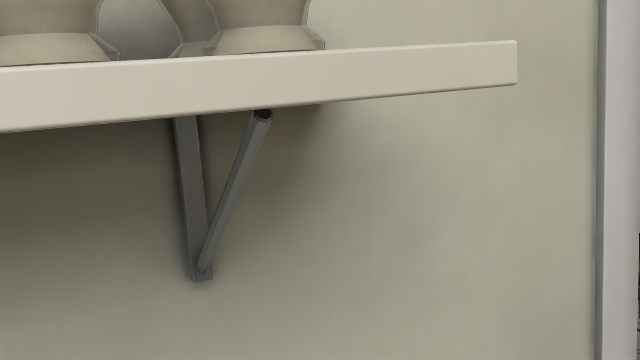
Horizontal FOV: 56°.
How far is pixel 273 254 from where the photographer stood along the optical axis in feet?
1.618

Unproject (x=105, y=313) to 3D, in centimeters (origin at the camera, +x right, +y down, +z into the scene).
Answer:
(-15.8, 9.8, 44.2)

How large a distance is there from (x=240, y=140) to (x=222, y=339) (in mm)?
161

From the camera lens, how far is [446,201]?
56.1 cm

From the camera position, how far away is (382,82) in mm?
264

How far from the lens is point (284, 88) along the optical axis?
9.63 inches

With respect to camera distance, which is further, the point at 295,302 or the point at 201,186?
the point at 295,302

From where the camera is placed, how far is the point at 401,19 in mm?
515

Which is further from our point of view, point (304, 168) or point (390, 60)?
point (304, 168)

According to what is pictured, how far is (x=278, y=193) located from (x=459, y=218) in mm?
187

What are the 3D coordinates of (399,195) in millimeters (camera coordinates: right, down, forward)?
(71, 14, 538)

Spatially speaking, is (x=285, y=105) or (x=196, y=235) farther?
(x=196, y=235)

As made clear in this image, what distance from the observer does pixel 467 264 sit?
58.1 centimetres

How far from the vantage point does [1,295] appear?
41.1 cm

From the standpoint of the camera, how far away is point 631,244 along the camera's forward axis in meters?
0.661

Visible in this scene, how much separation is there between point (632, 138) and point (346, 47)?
34.8 centimetres

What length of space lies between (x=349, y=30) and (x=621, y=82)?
12.36 inches

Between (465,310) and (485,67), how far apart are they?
358mm

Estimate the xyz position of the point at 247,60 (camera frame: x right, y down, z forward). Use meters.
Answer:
(-0.028, -0.047, 0.236)

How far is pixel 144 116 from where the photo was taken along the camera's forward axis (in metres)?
0.223

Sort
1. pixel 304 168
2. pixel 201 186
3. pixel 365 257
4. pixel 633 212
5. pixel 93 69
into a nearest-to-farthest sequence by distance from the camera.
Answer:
pixel 93 69, pixel 201 186, pixel 304 168, pixel 365 257, pixel 633 212

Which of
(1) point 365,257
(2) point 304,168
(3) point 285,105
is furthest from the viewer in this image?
(1) point 365,257

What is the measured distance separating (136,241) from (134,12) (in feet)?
0.541
